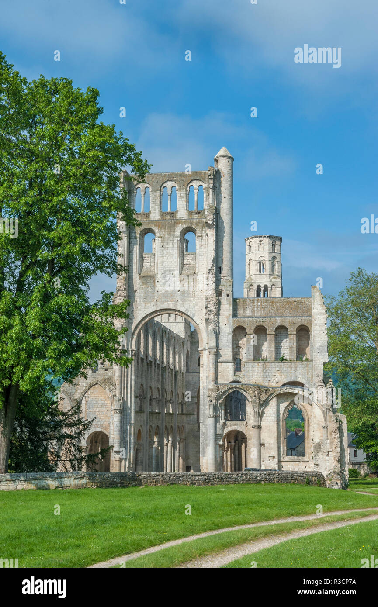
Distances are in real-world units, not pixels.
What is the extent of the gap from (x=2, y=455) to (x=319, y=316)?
2286 centimetres

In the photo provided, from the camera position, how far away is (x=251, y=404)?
36.9 meters

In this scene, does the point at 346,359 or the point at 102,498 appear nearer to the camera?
the point at 102,498

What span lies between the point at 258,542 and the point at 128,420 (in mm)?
24922

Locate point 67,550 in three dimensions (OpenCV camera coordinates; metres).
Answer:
(-2.43, 4.95, 12.15)

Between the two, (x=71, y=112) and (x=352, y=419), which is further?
(x=352, y=419)

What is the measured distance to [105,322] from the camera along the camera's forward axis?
2272 cm

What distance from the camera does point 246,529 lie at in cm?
1527

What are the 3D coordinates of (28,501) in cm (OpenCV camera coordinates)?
(-471, 582, 1781)

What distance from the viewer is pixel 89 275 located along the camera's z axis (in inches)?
929

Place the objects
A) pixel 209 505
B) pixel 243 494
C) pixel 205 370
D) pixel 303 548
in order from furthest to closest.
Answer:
pixel 205 370 > pixel 243 494 > pixel 209 505 > pixel 303 548

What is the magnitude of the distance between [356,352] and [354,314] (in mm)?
2800

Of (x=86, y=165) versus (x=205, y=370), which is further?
(x=205, y=370)

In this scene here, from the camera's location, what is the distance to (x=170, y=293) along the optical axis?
39.3 metres

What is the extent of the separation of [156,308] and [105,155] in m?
17.3

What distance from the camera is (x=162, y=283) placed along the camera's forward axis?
129 ft

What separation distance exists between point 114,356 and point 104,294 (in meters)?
2.45

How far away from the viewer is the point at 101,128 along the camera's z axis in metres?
22.8

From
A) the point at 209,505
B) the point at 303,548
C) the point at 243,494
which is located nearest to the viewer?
the point at 303,548

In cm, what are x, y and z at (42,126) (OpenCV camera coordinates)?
(-552, -666, 2281)

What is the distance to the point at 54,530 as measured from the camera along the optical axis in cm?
1358

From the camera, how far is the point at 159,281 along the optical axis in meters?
39.5

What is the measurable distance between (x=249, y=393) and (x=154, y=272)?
33.0 ft
